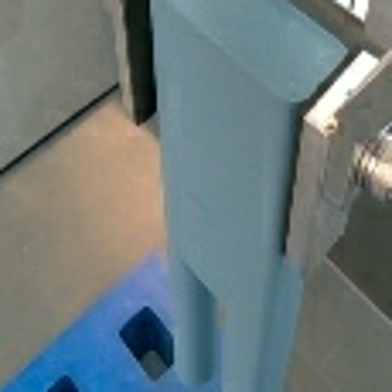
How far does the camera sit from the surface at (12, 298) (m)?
0.460 m

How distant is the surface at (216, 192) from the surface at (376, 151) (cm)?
4.5 cm

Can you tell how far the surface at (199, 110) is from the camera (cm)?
13.3 cm

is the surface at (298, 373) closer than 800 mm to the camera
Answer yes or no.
yes

